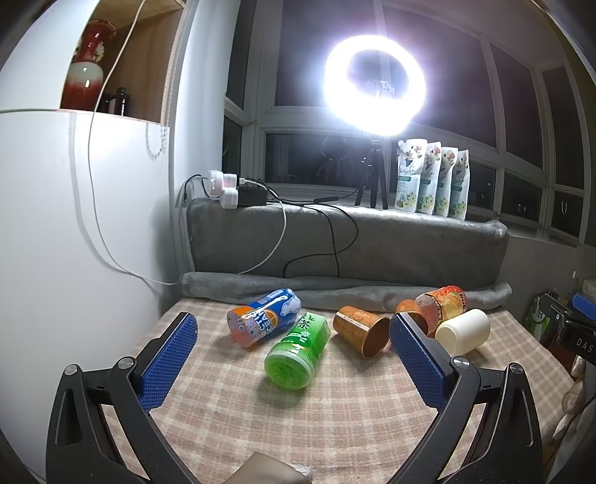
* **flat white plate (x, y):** No flat white plate in this image.
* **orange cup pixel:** [363, 331]
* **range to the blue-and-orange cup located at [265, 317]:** 35.5 centimetres.
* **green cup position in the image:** [298, 348]
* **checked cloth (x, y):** [335, 417]
